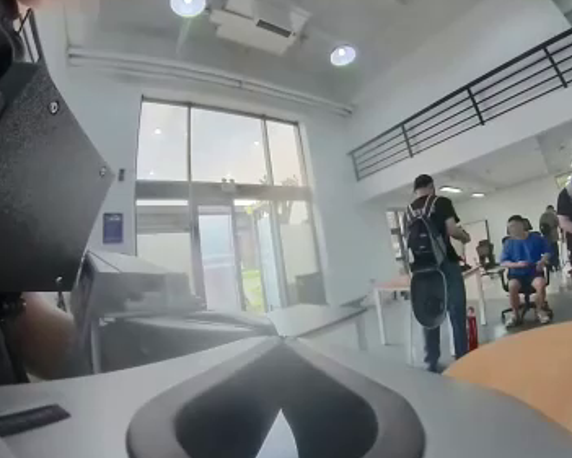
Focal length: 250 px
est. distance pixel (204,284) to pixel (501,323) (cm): 559.0
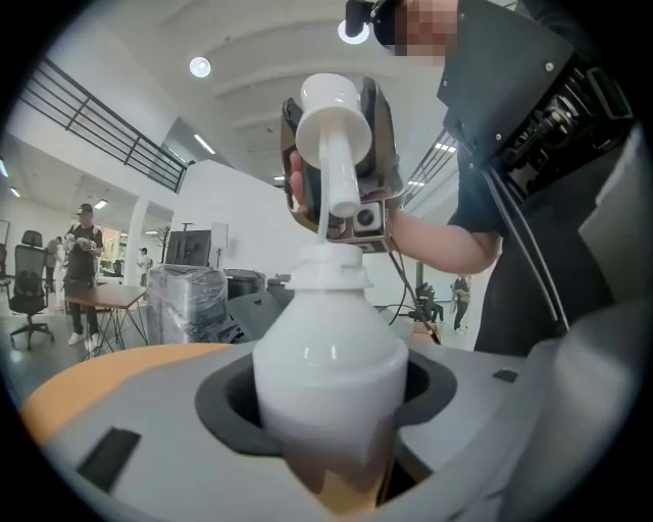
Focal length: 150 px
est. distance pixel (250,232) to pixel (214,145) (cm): 533.4
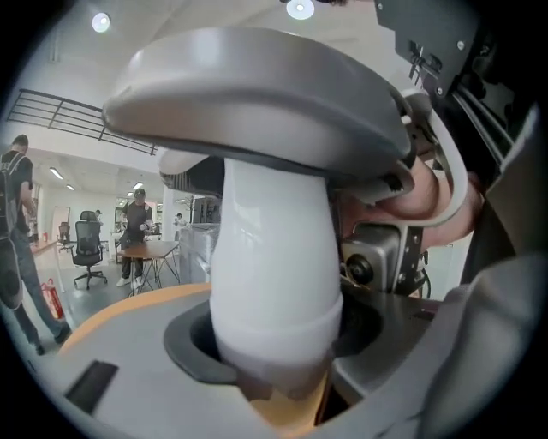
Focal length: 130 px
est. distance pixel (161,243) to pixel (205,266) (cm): 148.5
